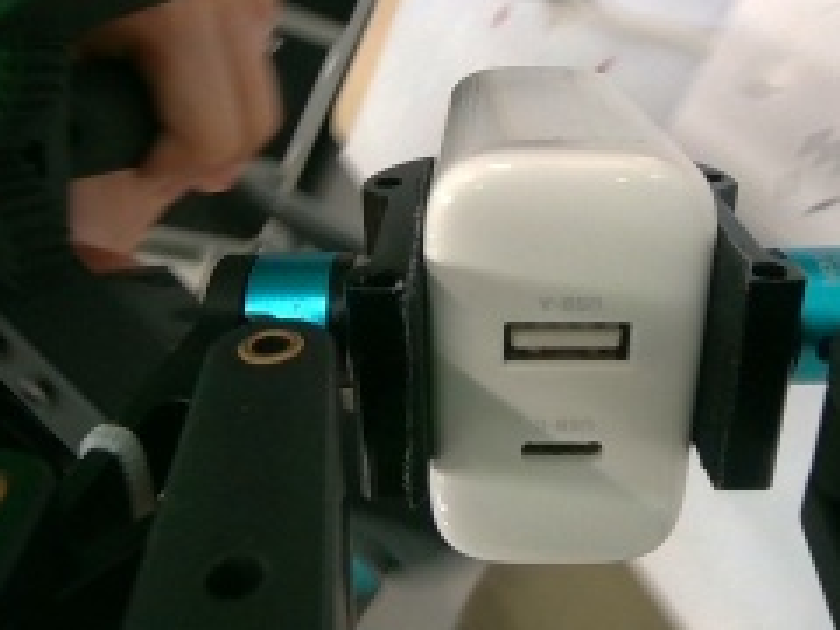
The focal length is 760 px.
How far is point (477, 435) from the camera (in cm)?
9.3
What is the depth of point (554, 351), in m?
0.089
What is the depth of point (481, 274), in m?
0.086
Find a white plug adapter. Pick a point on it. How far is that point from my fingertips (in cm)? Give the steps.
Where the fingertips would meet: at (527, 267), depth ≈ 11.2 cm
White plug adapter: at (568, 229), depth ≈ 8.4 cm
Forward = object depth - fingertip depth = 8.4 - 11.2 = -2.8 cm
Right of the fingertips ≈ 0.2 cm
Down from the fingertips ≈ -0.6 cm
Straight-line distance = √(forward² + right² + down²) = √((-2.8)² + 0.2² + (-0.6)²) = 2.9 cm
